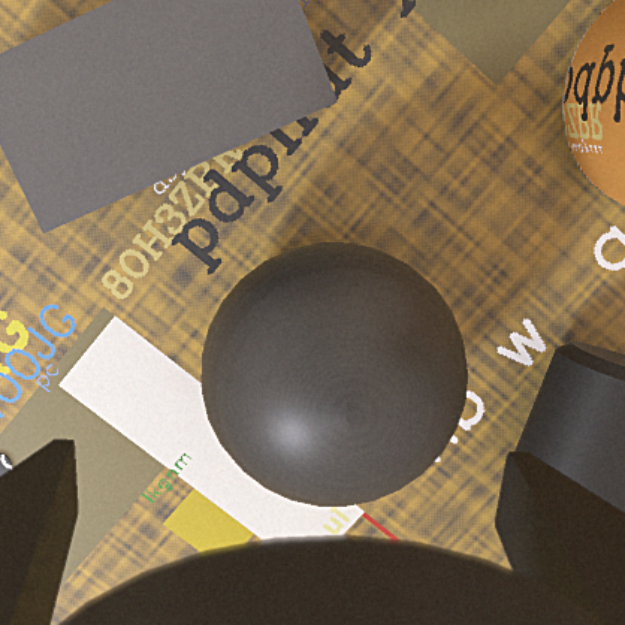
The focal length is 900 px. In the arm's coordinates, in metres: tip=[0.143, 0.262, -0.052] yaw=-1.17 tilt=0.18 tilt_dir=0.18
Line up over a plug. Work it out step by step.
Plug: at (604, 420)
Going straight down, the gripper lands at: (268, 406)
Error right in the image ≈ 0.078 m
Error up in the image ≈ -0.011 m
Image right, in the arm's axes = (cos(yaw), sin(yaw)) = (cos(-1.17), sin(-1.17)) = (0.390, -0.921)
Image up, in the arm's axes = (-sin(yaw), cos(yaw)) = (0.921, 0.390)
Move = error right * image right + error up * image up = 0.078 * (0.390, -0.921) + (-0.011) * (0.921, 0.390) = (0.020, -0.076) m
New position = tip + move = (0.143, 0.262) + (0.020, -0.076) = (0.163, 0.186) m
Distance to move = sqrt(0.020^2 + (-0.076)^2) = 0.079 m
Lined up before the move (within 0.02 m)? 0.079 >= 0.02, so no
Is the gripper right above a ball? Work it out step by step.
Ball: at (334, 374)
Going straight down, the gripper lands at: (268, 406)
Error right in the image ≈ 0.012 m
Error up in the image ≈ 0.007 m
Image right, in the arm's axes = (cos(yaw), sin(yaw)) = (cos(-1.17), sin(-1.17)) = (0.390, -0.921)
Image up, in the arm's axes = (-sin(yaw), cos(yaw)) = (0.921, 0.390)
Move = error right * image right + error up * image up = 0.012 * (0.390, -0.921) + 0.007 * (0.921, 0.390) = (0.011, -0.008) m
New position = tip + move = (0.143, 0.262) + (0.011, -0.008) = (0.154, 0.254) m
Distance to move = sqrt(0.011^2 + (-0.008)^2) = 0.014 m
Lined up (within 0.02 m)? 0.014 < 0.02, so yes
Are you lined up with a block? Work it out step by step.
Block: at (145, 94)
Going straight down, the gripper lands at: (268, 406)
Error right in the image ≈ -0.024 m
Error up in the image ≈ 0.057 m
Image right, in the arm's axes = (cos(yaw), sin(yaw)) = (cos(-1.17), sin(-1.17)) = (0.390, -0.921)
Image up, in the arm's axes = (-sin(yaw), cos(yaw)) = (0.921, 0.390)
Move = error right * image right + error up * image up = -0.024 * (0.390, -0.921) + 0.057 * (0.921, 0.390) = (0.043, 0.044) m
New position = tip + move = (0.143, 0.262) + (0.043, 0.044) = (0.186, 0.306) m
Distance to move = sqrt(0.043^2 + 0.044^2) = 0.062 m
Lined up (within 0.02 m)? 0.062 >= 0.02, so no
